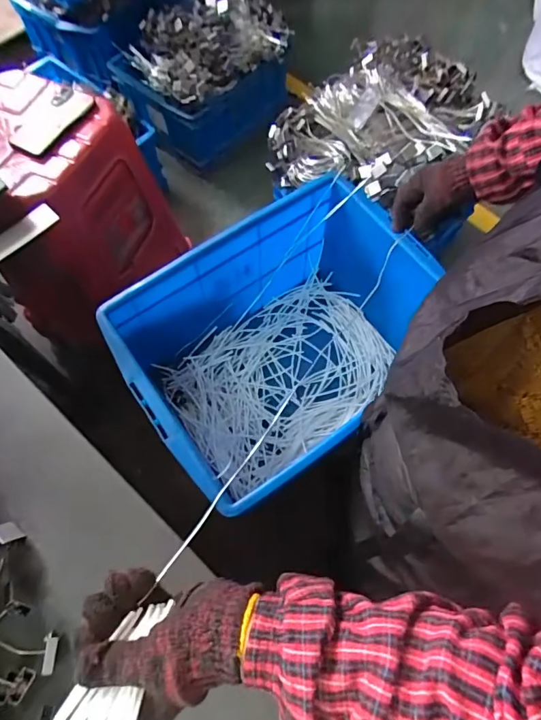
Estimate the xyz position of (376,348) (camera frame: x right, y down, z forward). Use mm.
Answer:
(253, -27, 1053)

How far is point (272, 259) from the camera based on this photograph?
95.8 centimetres

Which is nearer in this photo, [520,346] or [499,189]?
[520,346]

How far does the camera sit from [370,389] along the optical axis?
1.01m

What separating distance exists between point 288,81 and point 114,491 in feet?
5.83

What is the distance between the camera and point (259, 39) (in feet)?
5.25

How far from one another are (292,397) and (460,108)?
0.93 m

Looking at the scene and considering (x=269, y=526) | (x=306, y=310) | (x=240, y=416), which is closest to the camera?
(x=269, y=526)

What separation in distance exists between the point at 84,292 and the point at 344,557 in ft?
2.67

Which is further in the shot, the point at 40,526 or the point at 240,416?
the point at 240,416

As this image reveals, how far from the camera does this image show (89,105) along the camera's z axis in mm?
829

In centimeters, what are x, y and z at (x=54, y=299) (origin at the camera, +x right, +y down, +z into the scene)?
(-52.2, -14.8, 106.5)

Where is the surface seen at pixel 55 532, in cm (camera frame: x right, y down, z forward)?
(-24.7, 19.8, 50.5)

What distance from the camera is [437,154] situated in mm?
1066

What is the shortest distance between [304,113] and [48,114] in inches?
23.29

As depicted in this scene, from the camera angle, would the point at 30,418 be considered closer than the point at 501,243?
No

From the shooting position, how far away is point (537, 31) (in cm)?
214.9

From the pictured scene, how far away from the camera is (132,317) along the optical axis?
0.80 meters

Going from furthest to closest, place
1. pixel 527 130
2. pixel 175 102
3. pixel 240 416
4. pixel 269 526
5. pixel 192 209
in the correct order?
pixel 192 209 > pixel 175 102 > pixel 240 416 > pixel 269 526 > pixel 527 130

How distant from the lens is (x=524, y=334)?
24.0cm

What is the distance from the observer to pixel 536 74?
2.13m

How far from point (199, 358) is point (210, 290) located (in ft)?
0.57

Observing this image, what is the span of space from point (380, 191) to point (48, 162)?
698 mm
